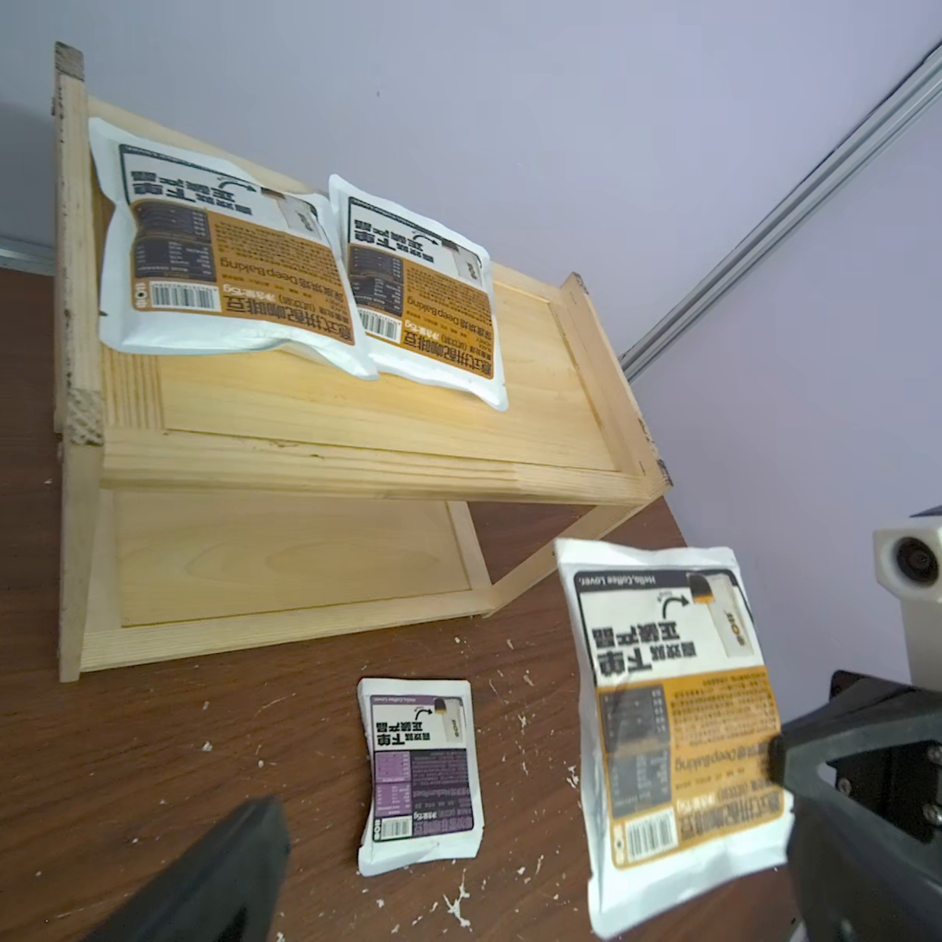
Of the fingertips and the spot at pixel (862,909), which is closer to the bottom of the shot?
The spot at pixel (862,909) is nearer the bottom of the shot than the fingertips.
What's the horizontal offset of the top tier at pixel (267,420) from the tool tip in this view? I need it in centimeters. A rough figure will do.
It's 10cm left.
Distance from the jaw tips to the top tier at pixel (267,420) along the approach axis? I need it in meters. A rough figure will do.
That'd be 0.14m.
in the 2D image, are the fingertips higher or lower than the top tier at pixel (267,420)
The fingertips are lower in the 2D image.
